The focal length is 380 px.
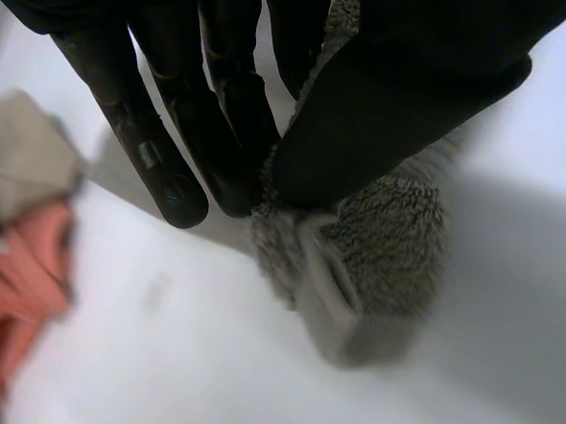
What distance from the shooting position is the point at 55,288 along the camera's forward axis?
0.944 feet

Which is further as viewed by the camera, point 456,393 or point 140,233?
point 140,233

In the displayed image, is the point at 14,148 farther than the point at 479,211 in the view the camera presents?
Yes

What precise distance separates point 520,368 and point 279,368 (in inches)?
4.69

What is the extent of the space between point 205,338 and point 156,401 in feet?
0.174

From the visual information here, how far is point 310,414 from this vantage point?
198mm

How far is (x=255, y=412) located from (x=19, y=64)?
0.514m

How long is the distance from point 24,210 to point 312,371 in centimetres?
27.5

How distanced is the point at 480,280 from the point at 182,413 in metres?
0.187

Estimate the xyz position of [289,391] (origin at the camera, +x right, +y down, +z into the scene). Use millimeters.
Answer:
(3, 100, 205)

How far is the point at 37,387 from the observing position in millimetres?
284

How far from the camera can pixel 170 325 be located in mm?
242

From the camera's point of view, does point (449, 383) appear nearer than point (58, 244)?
Yes

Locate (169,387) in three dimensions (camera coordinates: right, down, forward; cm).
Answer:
(-7.2, 11.0, 23.3)

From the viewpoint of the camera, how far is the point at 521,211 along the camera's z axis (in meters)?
0.182

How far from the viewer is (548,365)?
16.5 cm

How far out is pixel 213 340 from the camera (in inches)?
9.01

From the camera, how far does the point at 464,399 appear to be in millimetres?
173

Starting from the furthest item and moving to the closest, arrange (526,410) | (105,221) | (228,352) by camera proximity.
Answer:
(105,221) → (228,352) → (526,410)

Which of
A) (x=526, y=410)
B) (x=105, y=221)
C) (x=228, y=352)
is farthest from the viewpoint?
(x=105, y=221)

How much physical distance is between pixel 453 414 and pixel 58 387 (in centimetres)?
26.8

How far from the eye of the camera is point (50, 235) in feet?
1.000

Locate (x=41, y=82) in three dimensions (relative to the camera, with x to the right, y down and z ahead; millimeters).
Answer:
(-272, -147, 425)
